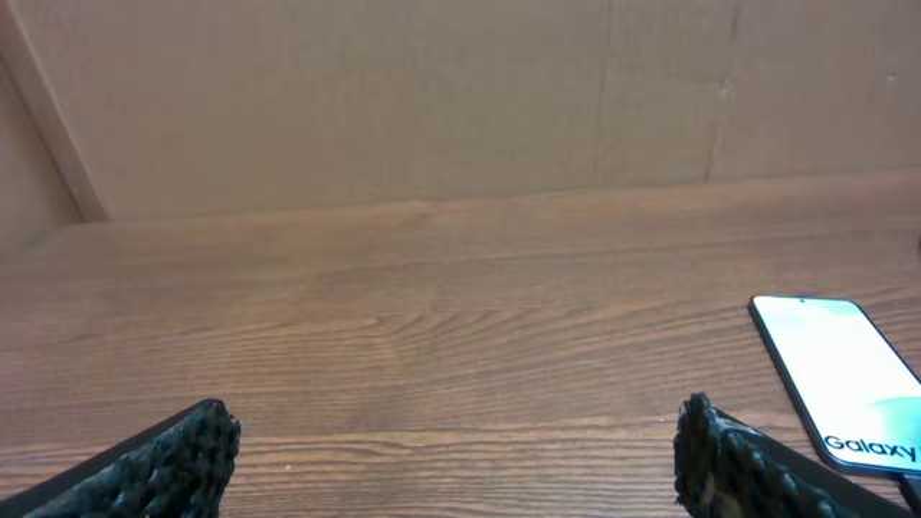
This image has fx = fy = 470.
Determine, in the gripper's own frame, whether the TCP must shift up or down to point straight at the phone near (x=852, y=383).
Move down.
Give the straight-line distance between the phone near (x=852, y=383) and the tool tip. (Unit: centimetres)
I'd put it at 31.2cm.
